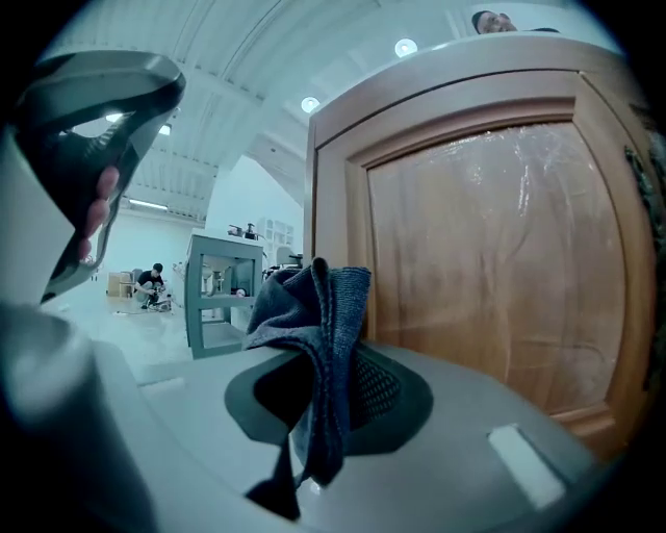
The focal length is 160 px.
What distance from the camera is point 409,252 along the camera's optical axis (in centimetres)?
9.9

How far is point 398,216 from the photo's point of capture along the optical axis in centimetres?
10.4

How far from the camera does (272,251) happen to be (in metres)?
3.906

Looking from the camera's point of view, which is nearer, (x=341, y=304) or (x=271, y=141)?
(x=341, y=304)

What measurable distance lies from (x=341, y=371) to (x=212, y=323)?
158.4 centimetres

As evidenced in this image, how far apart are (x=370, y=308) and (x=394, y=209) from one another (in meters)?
0.075

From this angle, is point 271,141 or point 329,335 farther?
point 271,141

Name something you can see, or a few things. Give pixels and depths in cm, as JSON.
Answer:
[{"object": "cloth", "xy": [311, 334], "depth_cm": 7.4}]

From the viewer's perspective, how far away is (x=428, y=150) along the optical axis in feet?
0.294

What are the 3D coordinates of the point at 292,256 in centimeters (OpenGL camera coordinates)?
(-58.7, 6.6, -222.7)

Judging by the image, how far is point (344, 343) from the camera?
0.240 ft

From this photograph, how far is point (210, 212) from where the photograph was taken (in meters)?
2.375

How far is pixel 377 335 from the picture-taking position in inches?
4.44

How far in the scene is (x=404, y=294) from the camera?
100 millimetres

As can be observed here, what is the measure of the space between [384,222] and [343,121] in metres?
0.121

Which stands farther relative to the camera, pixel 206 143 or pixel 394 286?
pixel 206 143

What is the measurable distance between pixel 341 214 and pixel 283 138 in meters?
7.432

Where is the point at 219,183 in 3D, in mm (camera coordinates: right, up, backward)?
(-2248, 1520, -2503)
